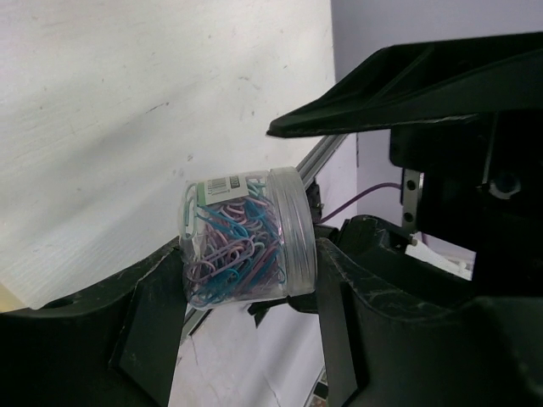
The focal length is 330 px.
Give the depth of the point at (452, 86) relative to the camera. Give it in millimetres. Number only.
111
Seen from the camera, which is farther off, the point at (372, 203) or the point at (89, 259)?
point at (372, 203)
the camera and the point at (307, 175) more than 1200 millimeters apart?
No
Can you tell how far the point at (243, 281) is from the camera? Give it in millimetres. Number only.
128
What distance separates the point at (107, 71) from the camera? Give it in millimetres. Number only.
203
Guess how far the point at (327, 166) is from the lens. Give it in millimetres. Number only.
548
